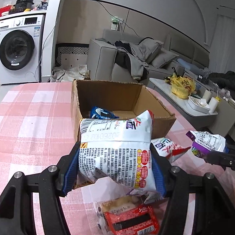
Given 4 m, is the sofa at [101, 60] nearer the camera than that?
yes
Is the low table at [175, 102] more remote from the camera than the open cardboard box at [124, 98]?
yes
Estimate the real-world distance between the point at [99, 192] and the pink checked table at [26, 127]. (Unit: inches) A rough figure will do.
12 in
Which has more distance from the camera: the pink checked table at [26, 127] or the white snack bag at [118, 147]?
the pink checked table
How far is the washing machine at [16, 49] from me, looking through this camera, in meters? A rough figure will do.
1.26 m
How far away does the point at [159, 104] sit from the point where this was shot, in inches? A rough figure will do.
15 in
